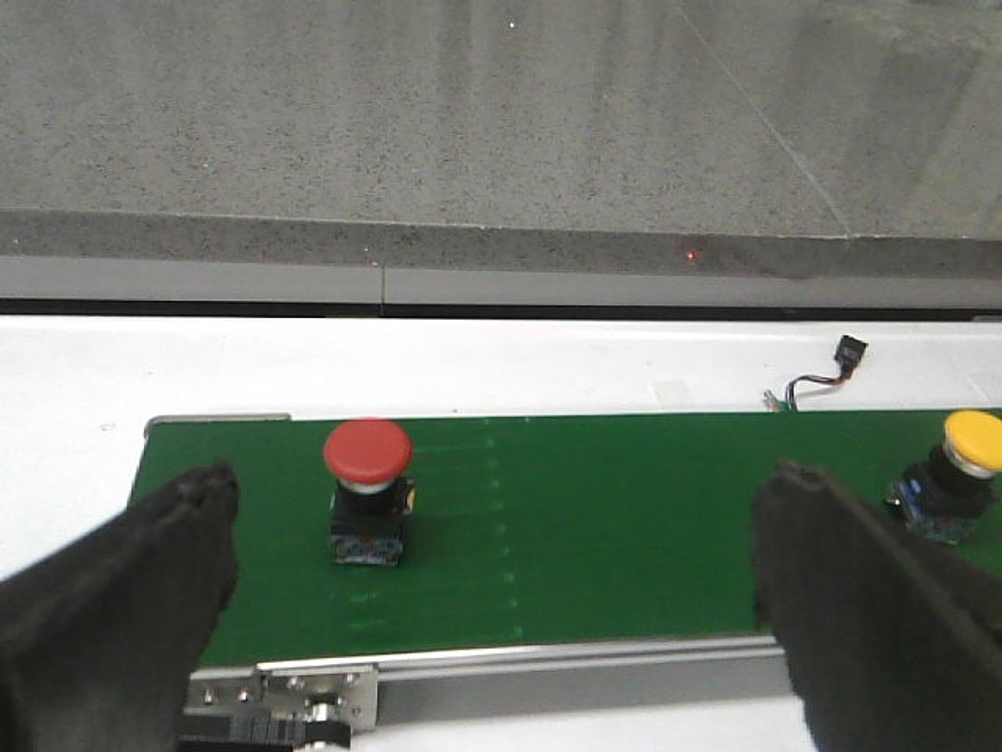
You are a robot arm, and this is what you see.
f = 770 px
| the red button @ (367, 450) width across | 0.04 meters |
